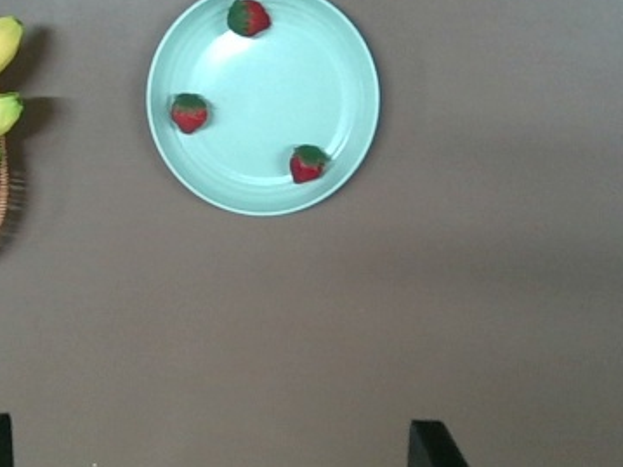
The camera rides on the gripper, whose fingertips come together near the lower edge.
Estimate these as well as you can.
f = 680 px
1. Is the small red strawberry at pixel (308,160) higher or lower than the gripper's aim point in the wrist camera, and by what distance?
up by 0.063m
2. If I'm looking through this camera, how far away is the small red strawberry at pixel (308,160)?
0.580m
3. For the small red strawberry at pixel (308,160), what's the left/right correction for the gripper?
right by 0.056m
